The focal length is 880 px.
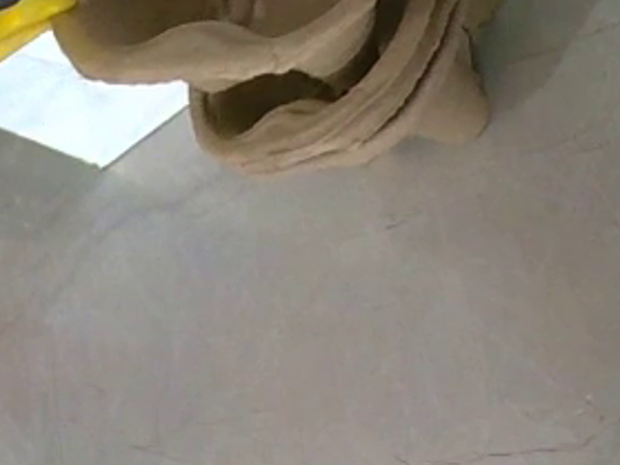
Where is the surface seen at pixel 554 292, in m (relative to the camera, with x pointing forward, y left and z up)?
(0.233, -0.067, -0.016)

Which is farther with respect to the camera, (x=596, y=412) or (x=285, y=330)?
(x=285, y=330)

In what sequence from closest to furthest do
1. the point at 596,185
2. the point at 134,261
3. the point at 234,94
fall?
the point at 596,185
the point at 234,94
the point at 134,261

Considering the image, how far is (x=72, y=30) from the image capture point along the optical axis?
9.16 inches

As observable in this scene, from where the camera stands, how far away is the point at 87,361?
0.410m

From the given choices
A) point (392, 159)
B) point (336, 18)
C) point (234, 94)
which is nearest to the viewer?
point (336, 18)

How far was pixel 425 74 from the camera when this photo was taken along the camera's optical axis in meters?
0.238

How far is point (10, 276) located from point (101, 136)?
0.384 ft

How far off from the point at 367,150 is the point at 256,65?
0.053m

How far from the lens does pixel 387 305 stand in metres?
0.279

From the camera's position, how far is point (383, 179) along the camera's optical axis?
0.300 m

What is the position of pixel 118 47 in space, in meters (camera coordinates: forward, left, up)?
(0.230, 0.046, 0.044)

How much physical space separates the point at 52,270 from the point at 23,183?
0.079 metres

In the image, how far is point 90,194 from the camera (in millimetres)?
456

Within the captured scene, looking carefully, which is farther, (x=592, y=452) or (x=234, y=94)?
(x=234, y=94)

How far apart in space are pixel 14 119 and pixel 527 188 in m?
0.255

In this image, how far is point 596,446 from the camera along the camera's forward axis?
20.9cm

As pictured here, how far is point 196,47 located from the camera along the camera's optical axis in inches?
8.49

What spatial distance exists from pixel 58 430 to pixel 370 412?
0.197 m

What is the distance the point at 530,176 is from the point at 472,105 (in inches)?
1.11

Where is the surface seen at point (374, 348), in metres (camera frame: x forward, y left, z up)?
(0.278, -0.021, -0.037)

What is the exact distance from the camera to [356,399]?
0.276m

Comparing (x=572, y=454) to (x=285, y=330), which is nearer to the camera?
(x=572, y=454)
